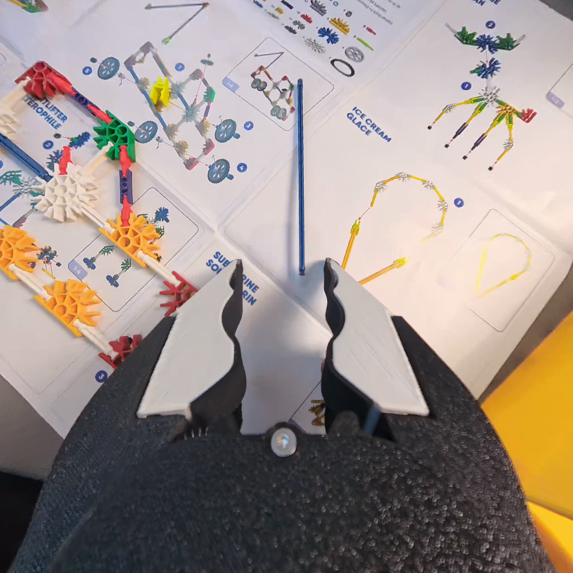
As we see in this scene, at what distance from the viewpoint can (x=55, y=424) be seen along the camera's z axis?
0.137 m

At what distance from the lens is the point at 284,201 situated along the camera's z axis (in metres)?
0.161

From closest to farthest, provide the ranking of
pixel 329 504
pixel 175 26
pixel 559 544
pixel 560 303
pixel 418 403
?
1. pixel 329 504
2. pixel 418 403
3. pixel 559 544
4. pixel 560 303
5. pixel 175 26

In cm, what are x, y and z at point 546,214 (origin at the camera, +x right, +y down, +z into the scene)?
(17.4, -4.8, 16.1)

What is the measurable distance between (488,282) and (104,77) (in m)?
0.298

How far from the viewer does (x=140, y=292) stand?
15.0cm

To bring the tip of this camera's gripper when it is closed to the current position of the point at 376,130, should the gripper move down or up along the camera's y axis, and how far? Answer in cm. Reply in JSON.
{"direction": "up", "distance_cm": 9.6}

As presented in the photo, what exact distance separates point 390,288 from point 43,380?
0.215 metres

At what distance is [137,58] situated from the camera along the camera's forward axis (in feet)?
0.570

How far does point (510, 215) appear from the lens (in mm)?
161

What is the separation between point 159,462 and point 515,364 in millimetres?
194

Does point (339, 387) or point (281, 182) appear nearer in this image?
point (339, 387)

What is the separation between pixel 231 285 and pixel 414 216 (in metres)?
0.129

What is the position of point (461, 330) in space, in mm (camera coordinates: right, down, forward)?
(109, 28, 149)

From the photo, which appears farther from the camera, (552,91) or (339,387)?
(552,91)

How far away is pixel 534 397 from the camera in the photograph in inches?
4.65

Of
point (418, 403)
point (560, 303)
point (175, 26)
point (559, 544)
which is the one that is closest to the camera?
point (418, 403)

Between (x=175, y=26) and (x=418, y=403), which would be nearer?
(x=418, y=403)

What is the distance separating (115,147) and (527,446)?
26.9 centimetres

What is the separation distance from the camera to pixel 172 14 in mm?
180

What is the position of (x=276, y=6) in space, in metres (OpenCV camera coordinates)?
(-0.008, -0.214, 0.184)

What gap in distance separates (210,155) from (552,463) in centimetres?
22.9

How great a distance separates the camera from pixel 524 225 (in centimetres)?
16.0

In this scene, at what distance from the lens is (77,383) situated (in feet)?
0.461

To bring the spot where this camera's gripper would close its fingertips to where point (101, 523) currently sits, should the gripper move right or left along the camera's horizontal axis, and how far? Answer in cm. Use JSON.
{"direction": "left", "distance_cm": 3.1}

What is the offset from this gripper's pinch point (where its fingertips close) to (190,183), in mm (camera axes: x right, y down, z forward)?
(-65, -55, 9)

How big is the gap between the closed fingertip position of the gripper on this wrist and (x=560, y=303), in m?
0.178
